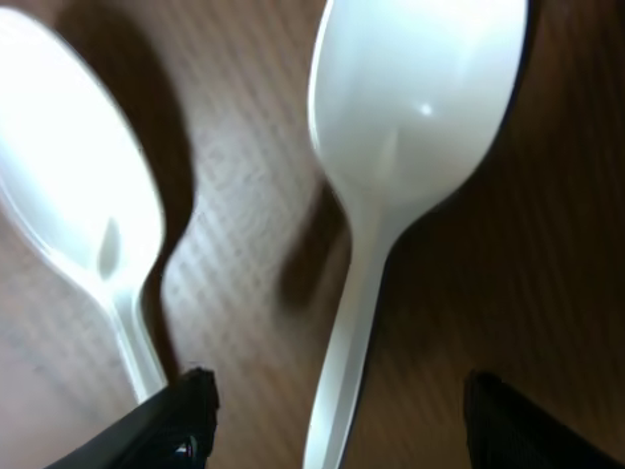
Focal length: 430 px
Give the vertical distance between the gripper's pointing direction and the white spoon at (56, 148) in the hand-mounted camera view.
A: up 48 mm B: down 48 mm
A

Should you shift left or right to be lined up with the white spoon at (56, 148)?
A: left B: right
A

From the fingertips, how far forward (along the gripper axis) is the white spoon at (56, 148)?
A: 40 mm B: 24 mm
B

